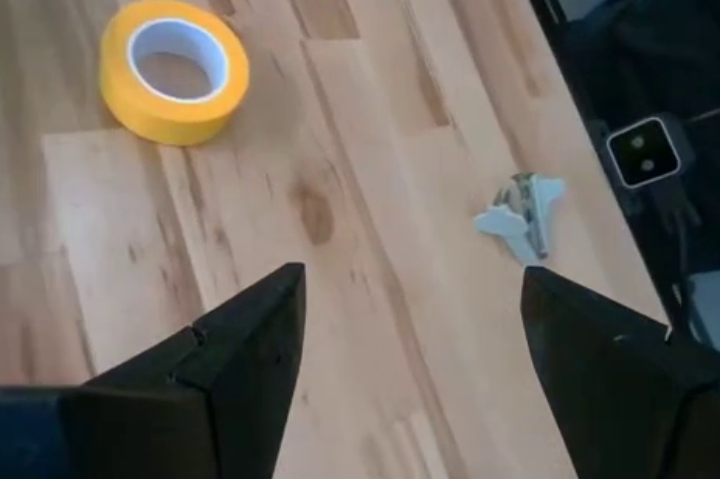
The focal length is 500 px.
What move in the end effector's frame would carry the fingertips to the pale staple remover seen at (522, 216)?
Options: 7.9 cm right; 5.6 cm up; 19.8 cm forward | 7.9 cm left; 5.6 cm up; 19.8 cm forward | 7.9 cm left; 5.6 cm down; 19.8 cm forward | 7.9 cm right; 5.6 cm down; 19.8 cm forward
7.9 cm right; 5.6 cm down; 19.8 cm forward

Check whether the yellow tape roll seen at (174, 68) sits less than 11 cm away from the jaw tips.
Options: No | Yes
No

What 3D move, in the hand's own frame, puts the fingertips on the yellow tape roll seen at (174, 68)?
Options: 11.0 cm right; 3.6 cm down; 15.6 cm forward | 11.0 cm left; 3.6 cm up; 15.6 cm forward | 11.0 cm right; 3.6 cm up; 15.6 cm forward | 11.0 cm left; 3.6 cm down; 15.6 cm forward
11.0 cm left; 3.6 cm up; 15.6 cm forward

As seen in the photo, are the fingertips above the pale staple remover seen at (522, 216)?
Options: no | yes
no

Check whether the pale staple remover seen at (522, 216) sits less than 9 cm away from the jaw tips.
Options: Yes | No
No

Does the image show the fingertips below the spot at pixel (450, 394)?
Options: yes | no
no

